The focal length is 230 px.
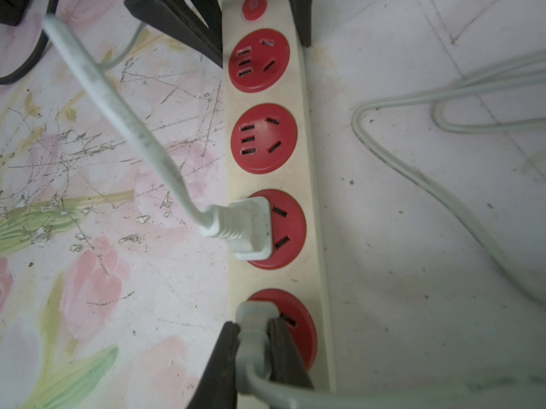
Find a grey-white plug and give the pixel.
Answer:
[256,312]

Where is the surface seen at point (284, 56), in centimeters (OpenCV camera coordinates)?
(0.6, -7.8, 13.0)

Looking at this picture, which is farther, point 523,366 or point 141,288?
point 141,288

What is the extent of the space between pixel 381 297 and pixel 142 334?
155mm

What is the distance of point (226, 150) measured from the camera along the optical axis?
128mm

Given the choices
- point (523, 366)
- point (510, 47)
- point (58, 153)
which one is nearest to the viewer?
point (523, 366)

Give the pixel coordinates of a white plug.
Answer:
(245, 226)

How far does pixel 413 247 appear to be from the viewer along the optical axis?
0.127 metres

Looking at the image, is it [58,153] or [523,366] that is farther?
[58,153]

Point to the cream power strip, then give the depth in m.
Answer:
(267, 176), 0.120 m

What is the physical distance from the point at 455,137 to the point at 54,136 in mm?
327

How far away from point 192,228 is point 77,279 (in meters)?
0.112

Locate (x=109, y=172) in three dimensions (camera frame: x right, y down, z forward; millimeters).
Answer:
(-141, -26, 185)

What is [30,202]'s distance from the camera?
20.4 cm

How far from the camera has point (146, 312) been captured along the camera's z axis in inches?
6.14

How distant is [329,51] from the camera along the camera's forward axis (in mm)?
156

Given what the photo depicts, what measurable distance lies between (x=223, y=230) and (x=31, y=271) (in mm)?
230

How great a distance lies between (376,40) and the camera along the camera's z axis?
15.0 centimetres

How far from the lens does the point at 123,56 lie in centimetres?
20.0

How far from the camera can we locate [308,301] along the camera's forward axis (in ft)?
0.345
